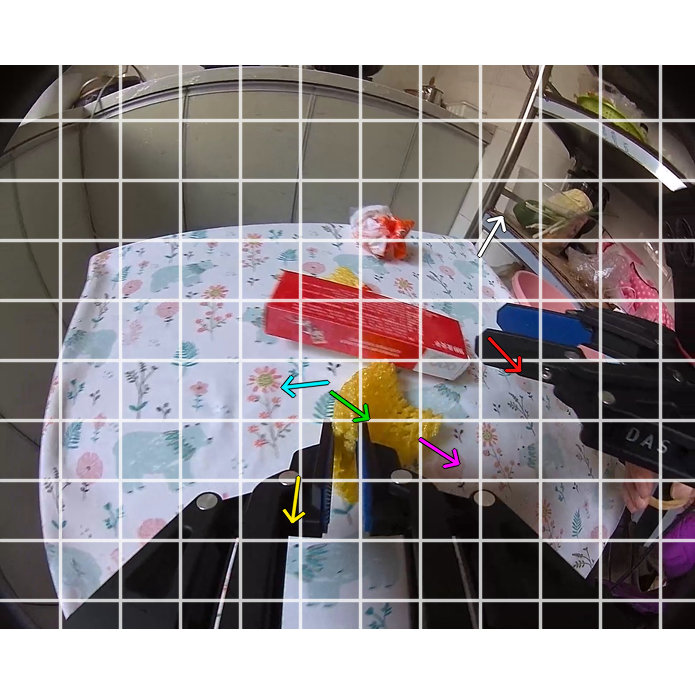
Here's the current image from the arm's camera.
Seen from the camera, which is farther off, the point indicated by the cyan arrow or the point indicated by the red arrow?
the point indicated by the cyan arrow

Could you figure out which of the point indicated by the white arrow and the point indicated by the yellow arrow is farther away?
the point indicated by the white arrow

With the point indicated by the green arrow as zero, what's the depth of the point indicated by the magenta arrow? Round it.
0.03 meters

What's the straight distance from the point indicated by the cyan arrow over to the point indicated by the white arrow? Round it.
0.67 meters

